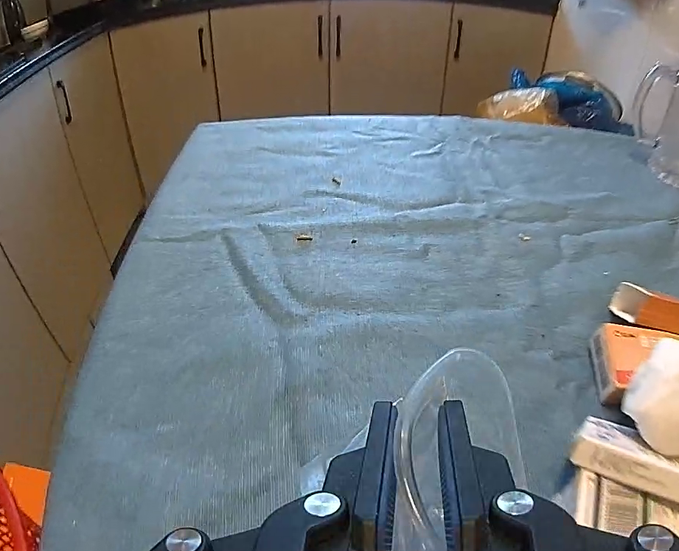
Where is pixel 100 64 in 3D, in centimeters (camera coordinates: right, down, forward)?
(-77.3, -65.2, 116.5)

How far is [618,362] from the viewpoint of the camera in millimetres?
220

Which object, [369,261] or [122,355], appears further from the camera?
[369,261]

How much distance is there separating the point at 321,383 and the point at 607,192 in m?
0.357

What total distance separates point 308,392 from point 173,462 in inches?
3.34

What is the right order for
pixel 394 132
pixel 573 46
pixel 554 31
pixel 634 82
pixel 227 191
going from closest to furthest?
pixel 227 191 → pixel 394 132 → pixel 634 82 → pixel 573 46 → pixel 554 31

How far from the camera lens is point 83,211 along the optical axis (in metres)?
1.179

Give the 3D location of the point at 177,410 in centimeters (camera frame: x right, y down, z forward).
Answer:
(-9.4, 7.4, 23.7)

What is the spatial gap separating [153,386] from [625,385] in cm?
27.3

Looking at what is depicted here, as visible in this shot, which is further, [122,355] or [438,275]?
[438,275]

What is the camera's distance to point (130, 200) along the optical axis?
1.492 meters

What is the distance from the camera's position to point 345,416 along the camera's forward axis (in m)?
0.233

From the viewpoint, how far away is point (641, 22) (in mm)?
740

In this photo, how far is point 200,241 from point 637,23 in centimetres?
103.6

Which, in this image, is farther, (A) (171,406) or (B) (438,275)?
(B) (438,275)

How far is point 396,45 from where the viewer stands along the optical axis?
1255 millimetres

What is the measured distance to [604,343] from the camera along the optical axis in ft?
0.764

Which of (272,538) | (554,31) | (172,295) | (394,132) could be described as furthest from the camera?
(554,31)

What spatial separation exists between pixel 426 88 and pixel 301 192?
1.125m

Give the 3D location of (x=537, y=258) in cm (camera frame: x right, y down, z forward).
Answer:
(15.1, -1.4, 32.5)

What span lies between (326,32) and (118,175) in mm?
813

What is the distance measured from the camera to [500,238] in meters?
0.344

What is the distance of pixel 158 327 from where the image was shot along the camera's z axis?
11.12 inches
